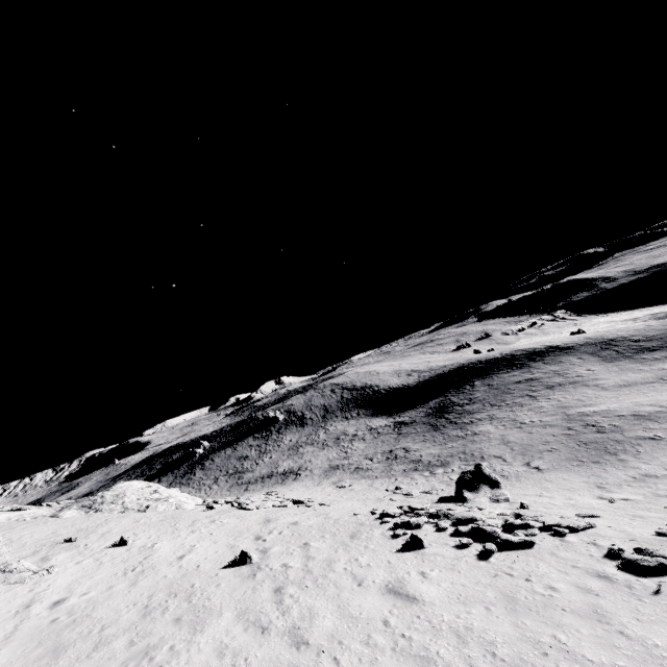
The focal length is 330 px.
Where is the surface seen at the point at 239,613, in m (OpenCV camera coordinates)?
(-2.72, 8.07, 9.62)

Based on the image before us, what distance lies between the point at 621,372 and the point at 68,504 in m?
64.7

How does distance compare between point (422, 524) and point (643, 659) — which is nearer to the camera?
point (643, 659)

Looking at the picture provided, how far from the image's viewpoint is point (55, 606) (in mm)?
11094

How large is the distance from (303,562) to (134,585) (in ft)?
20.0

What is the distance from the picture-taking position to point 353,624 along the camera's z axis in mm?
8547

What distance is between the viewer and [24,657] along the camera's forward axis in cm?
863

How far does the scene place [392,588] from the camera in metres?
10.1

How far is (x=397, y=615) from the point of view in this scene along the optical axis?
28.6ft

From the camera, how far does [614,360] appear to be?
2055 inches

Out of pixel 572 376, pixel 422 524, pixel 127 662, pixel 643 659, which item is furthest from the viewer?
pixel 572 376

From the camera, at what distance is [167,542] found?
16531 millimetres

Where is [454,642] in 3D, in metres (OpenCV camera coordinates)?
(2.74, 6.99, 7.54)

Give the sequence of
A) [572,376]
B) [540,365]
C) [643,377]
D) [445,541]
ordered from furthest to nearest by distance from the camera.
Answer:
1. [540,365]
2. [572,376]
3. [643,377]
4. [445,541]

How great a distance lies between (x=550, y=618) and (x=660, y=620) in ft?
7.13

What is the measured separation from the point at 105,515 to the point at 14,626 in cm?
1534

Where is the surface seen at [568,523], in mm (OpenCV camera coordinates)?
(9343, 7561, 13258)

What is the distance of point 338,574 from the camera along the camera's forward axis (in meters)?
11.3

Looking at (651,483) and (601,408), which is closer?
(651,483)

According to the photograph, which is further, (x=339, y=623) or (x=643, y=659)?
(x=339, y=623)

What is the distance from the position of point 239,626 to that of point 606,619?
29.4 ft

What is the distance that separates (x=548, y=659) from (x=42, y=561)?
65.0 feet

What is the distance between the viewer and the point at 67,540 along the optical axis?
1750 cm
